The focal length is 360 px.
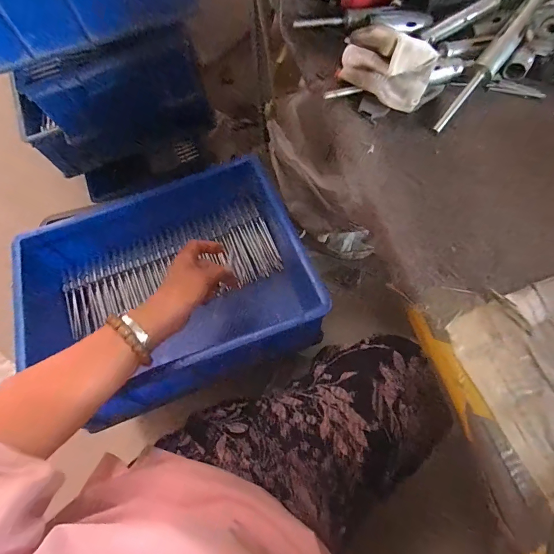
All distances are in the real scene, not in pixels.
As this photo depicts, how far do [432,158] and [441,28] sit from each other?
0.149m

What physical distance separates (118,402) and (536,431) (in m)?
0.443

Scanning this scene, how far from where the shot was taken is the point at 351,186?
333 mm

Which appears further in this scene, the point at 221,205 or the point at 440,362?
the point at 221,205

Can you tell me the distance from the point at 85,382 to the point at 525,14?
22.98 inches

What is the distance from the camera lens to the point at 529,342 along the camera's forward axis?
284 millimetres

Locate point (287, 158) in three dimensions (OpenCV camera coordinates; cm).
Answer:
(2.2, -25.0, 75.9)

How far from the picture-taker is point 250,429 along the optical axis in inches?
17.23

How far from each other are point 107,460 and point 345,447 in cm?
28.8

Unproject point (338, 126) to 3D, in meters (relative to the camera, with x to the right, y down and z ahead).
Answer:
(0.061, -0.150, 0.361)

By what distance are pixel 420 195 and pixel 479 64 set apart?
0.154 meters

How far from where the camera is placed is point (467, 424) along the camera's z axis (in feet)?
0.892

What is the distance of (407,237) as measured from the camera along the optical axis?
317 mm

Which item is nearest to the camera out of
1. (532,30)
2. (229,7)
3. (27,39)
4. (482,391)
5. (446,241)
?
(482,391)

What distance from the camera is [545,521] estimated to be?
0.248m

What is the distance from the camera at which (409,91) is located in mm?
336

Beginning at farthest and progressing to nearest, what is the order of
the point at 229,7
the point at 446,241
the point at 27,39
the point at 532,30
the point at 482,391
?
1. the point at 229,7
2. the point at 27,39
3. the point at 532,30
4. the point at 446,241
5. the point at 482,391

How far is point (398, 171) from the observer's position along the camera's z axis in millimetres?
339

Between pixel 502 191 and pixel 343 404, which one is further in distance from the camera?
pixel 343 404

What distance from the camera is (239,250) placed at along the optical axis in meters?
0.635

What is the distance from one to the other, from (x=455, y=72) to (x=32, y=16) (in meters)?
0.607

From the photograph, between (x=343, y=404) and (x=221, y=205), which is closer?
(x=343, y=404)

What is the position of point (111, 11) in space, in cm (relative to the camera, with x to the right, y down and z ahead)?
(-26.8, -42.9, 57.7)
